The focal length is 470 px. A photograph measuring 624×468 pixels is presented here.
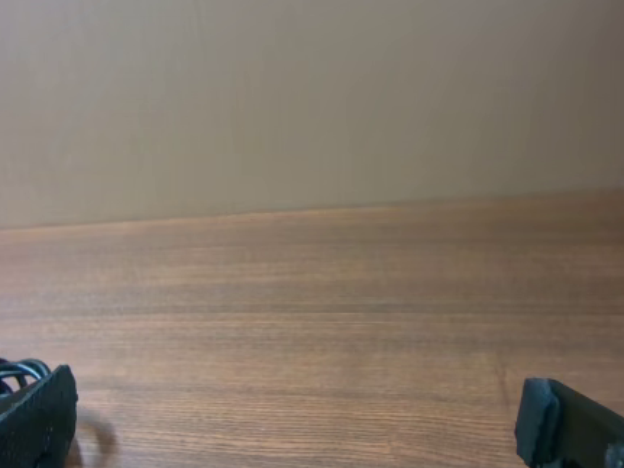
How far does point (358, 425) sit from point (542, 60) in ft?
1.471

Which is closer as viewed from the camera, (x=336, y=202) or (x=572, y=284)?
(x=572, y=284)

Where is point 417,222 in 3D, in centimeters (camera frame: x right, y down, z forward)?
(12.8, -1.4, 57.0)

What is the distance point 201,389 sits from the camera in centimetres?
36.5

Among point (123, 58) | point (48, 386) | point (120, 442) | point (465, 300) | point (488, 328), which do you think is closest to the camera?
point (48, 386)

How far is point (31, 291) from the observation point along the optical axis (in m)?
0.537

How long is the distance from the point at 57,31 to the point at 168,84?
0.155 metres

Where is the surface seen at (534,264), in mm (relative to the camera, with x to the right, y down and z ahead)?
(217, 29, 459)

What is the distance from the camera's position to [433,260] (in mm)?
488

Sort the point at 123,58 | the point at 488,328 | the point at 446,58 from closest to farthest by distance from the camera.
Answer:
1. the point at 488,328
2. the point at 446,58
3. the point at 123,58

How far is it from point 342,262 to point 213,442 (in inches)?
9.52

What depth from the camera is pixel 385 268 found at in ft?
1.593

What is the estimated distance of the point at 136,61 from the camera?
1.929ft

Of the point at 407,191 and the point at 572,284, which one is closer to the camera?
the point at 572,284

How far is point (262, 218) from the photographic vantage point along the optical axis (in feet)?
2.093

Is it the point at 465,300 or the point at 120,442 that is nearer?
the point at 120,442

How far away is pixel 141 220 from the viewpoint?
68.9cm

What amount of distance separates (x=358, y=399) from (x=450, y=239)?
0.249 m

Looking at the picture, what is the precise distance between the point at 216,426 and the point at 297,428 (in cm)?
5.8

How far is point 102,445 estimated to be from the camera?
326mm

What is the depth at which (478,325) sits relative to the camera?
391 millimetres

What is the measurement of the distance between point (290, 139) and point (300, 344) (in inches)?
11.85

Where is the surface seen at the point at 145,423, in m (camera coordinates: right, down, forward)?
(-0.121, 0.138, 0.339)
